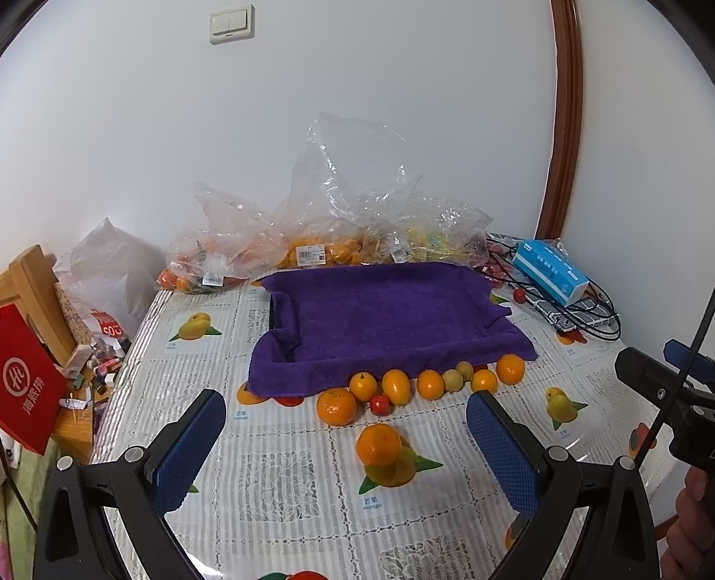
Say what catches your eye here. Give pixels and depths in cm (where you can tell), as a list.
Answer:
- blue tissue box (550, 270): 47.0 cm
- purple towel (390, 313): 44.0 cm
- red bag (20, 378)

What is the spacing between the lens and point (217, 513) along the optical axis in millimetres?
184

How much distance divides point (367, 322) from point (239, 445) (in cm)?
24.3

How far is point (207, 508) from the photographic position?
18.7 centimetres

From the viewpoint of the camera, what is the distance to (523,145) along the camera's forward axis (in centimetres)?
58.4

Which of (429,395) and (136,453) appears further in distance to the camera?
(429,395)

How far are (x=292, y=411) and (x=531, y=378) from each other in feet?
1.048

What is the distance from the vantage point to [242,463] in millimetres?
236

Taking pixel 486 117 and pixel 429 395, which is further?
pixel 486 117

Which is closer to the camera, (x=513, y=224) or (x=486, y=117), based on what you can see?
(x=486, y=117)

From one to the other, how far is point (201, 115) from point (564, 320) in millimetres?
780

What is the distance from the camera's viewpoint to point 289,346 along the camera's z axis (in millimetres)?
362

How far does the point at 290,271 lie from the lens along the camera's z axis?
0.466 meters

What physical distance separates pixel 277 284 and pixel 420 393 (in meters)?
0.273

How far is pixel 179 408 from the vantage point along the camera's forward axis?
278 mm

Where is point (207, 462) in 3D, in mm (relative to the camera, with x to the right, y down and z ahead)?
(-153, 175, 229)

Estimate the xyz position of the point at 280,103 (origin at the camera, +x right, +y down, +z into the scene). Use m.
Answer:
(-0.144, -0.369, 0.467)

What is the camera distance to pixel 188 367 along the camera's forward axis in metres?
0.332
